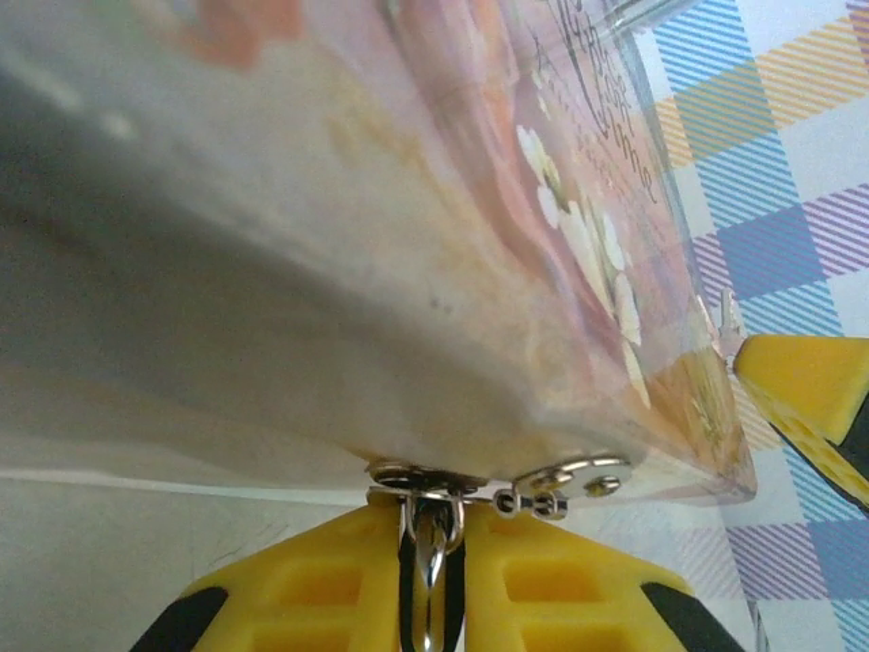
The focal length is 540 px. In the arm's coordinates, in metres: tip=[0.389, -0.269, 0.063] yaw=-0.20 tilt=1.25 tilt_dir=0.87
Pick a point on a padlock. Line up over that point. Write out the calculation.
Padlock: at (429, 533)
Where the gripper would land: (431, 529)
Error right in the picture ≈ -0.014 m
Error up in the picture ≈ -0.004 m
Picture right, in the arm's axes = (cos(yaw), sin(yaw)) = (cos(-0.20), sin(-0.20)) = (0.980, -0.199)
Picture up, in the arm's axes = (-sin(yaw), cos(yaw)) = (0.199, 0.980)
Move = error right × picture right + error up × picture up = -0.014 × (0.980, -0.199) + (-0.004) × (0.199, 0.980) = (-0.015, -0.001) m
New position = tip + move = (0.389, -0.269) + (-0.015, -0.001) = (0.374, -0.270) m
Length of the move = √((-0.015)² + (-0.001)²) = 0.015 m
Lined up before the move (within 0.02 m)? 0.015 < 0.02, so yes
